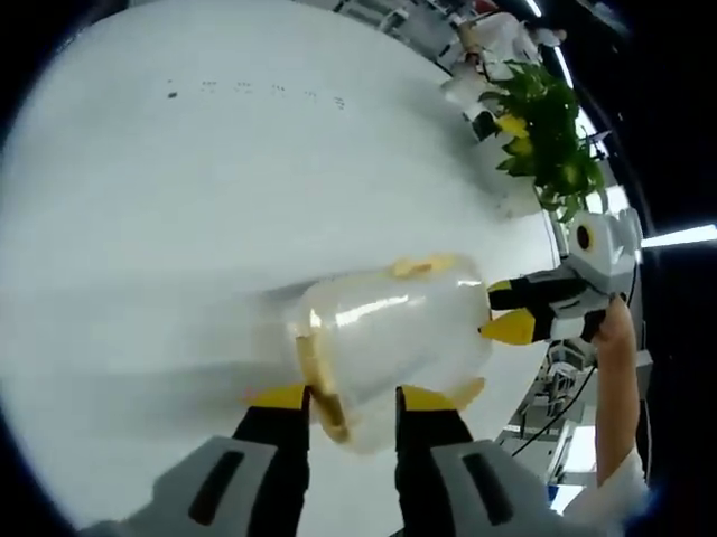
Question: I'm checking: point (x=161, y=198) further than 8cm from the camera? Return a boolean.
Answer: true

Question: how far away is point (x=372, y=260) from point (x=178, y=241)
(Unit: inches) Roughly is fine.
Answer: 7

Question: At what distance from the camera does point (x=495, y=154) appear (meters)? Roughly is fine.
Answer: 0.39

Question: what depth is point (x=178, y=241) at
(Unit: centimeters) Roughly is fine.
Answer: 14

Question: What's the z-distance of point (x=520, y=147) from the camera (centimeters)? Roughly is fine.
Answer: 29

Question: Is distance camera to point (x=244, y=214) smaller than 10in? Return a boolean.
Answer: true

